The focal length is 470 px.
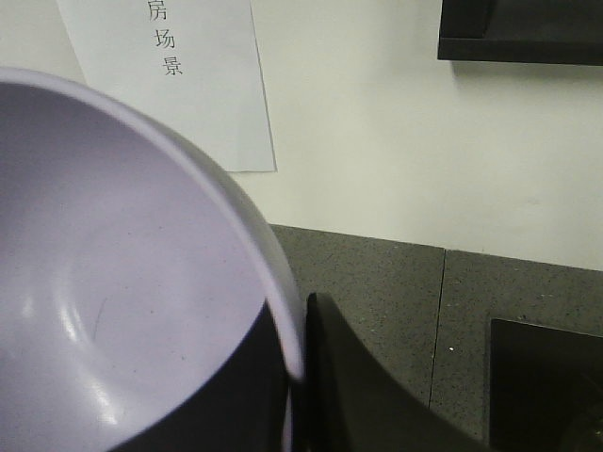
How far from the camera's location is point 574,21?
1.228ft

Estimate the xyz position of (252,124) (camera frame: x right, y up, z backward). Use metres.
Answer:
(-0.057, 0.106, -0.593)

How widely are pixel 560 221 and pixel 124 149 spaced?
21.94 inches

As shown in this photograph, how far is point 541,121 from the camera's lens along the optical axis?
1.579 ft

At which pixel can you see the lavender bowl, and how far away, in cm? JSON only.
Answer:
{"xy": [123, 283], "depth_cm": 15.2}

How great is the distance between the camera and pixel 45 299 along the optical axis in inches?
6.20

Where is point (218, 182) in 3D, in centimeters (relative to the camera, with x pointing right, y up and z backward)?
(-1.7, 0.5, -9.7)

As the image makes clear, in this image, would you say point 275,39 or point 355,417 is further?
point 275,39

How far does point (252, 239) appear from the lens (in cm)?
9.3

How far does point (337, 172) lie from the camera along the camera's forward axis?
2.010ft

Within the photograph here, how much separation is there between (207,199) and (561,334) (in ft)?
1.725

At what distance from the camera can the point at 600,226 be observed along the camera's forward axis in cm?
54.3

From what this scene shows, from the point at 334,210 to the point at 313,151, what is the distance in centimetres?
10.2

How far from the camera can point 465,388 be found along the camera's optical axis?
19.69 inches

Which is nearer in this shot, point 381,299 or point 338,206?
point 381,299

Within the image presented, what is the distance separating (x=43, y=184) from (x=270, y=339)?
9.1 centimetres

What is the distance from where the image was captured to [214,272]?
5.49 inches

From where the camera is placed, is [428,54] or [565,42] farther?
[428,54]
